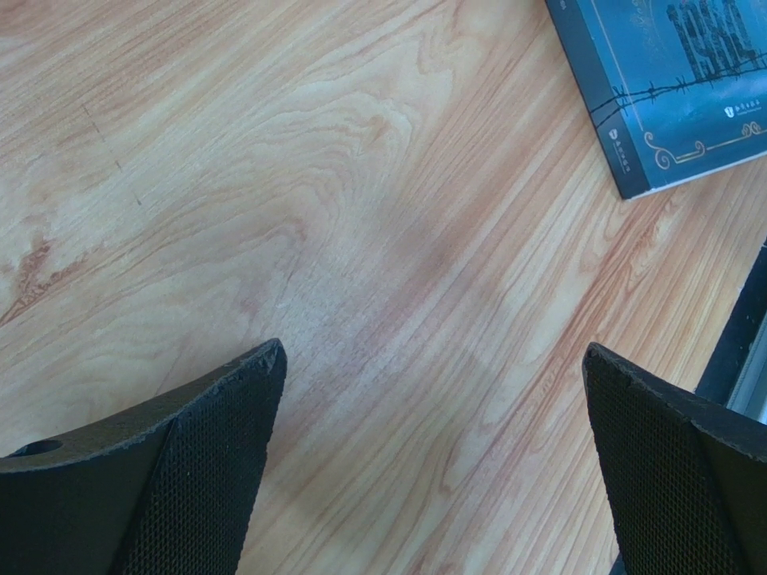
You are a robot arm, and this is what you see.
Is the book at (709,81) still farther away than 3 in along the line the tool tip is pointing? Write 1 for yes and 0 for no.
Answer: 1
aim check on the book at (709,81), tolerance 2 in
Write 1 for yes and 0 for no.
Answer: 0
